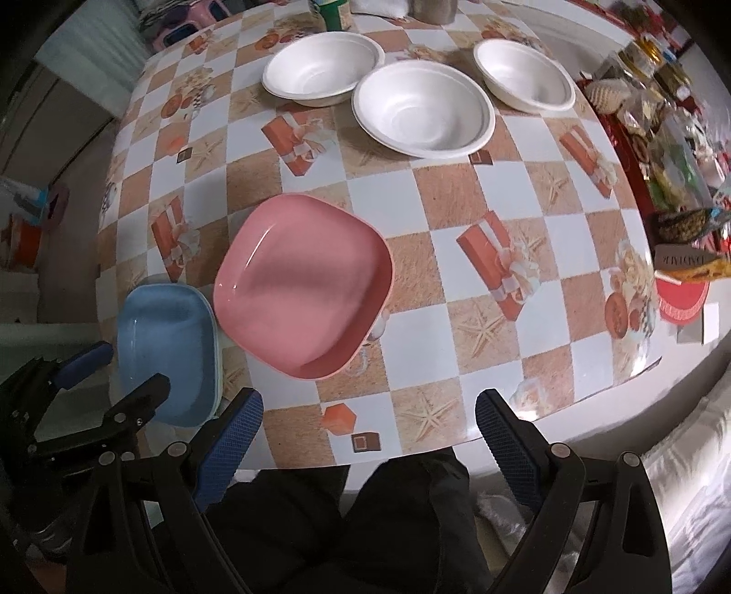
The distance between the camera and the surface at (409, 129) comes out to 9.4 inches.
The distance between the camera and the surface at (481, 297) comes out to 9.2 inches.
The distance between the camera and the surface at (253, 370) comes out to 9.5 inches.
The distance between the camera and the surface at (423, 362) comes out to 9.2 inches.
The distance between the camera and the surface at (454, 193) comes out to 9.3 inches.
The distance between the camera and the surface at (489, 134) comes out to 7.6 inches.
